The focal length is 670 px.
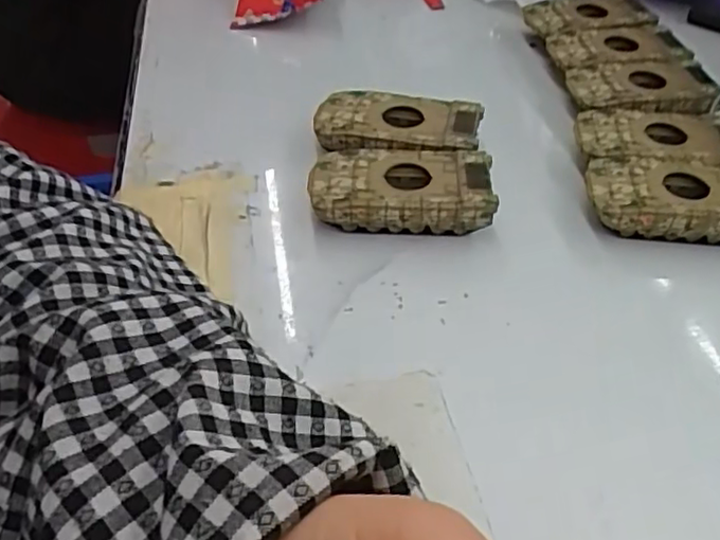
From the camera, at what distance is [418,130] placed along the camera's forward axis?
39.1 cm

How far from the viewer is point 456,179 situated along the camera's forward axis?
1.174ft

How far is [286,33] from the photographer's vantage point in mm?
535

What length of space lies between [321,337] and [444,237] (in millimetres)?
92

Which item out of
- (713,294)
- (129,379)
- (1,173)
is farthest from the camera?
(713,294)

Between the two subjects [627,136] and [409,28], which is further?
[409,28]

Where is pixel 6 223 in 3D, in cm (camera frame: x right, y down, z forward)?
(-13.3, -1.7, 26.5)

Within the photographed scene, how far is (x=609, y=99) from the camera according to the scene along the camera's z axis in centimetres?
41.8

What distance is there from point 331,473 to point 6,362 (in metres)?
0.113

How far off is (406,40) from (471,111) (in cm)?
24.7

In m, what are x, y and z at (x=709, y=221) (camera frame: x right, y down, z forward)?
(0.182, -0.025, 0.339)

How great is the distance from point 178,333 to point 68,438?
4.6 cm

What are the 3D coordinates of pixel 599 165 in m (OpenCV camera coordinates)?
(0.135, -0.059, 0.372)

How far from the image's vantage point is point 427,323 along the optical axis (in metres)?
0.318

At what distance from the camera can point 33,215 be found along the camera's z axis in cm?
27.3

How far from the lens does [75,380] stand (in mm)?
183

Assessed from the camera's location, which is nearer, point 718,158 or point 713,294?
point 713,294

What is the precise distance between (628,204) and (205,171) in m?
0.237

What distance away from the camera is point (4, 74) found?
0.934 meters

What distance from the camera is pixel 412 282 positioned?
33.7cm

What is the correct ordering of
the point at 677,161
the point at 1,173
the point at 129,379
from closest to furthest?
the point at 129,379, the point at 1,173, the point at 677,161

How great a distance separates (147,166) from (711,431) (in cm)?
33.0

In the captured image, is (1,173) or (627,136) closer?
(1,173)
